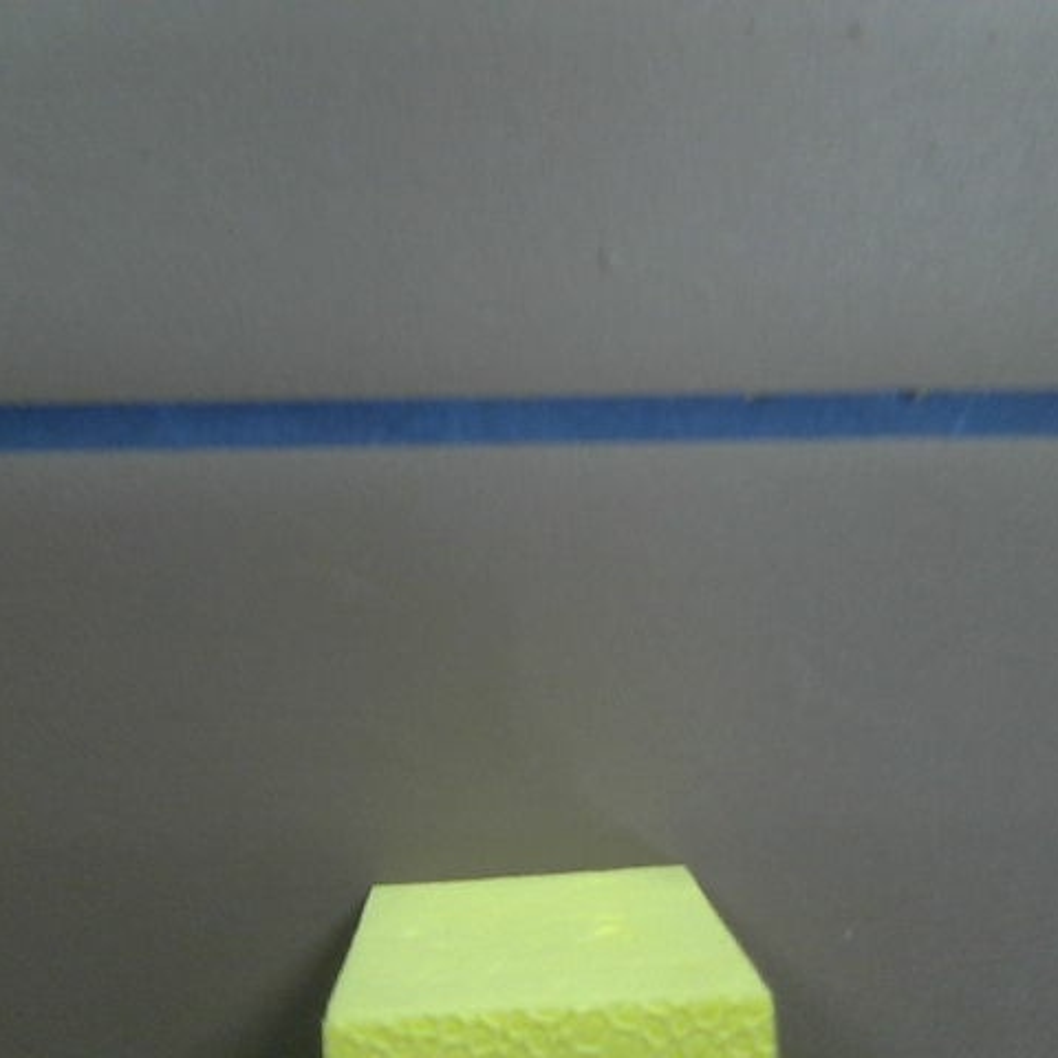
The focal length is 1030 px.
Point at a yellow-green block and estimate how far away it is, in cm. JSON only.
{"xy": [602, 964], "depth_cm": 15.4}
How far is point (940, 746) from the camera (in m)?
0.20
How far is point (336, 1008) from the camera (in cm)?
14.1
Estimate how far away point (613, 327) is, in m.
0.21
